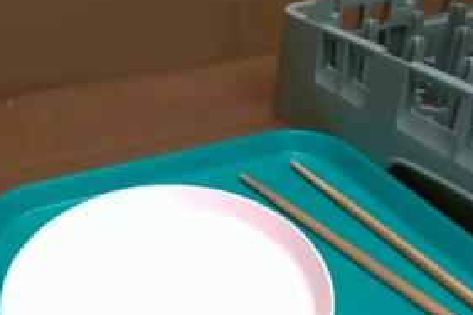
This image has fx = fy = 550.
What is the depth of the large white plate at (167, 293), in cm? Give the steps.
Physical size ~ 17.8 cm
Edges: (0, 310), (332, 310)
Apparent size = 332 - 0 = 332 px
Distance from the camera = focal length * physical size / apparent size = 550 * 17.8 / 332 = 29.5 cm
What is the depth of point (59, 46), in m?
0.596
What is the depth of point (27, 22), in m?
0.575
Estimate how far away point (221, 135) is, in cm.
50.7
